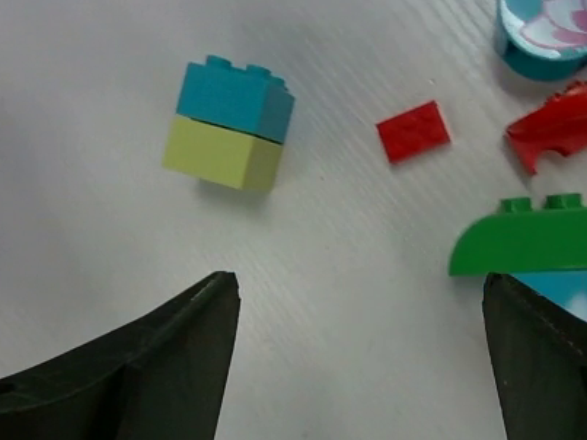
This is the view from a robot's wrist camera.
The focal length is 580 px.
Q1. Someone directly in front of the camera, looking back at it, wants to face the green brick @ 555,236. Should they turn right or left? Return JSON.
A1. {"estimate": "left"}

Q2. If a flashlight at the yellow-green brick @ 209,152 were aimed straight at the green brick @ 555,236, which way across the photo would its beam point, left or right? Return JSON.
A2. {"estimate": "right"}

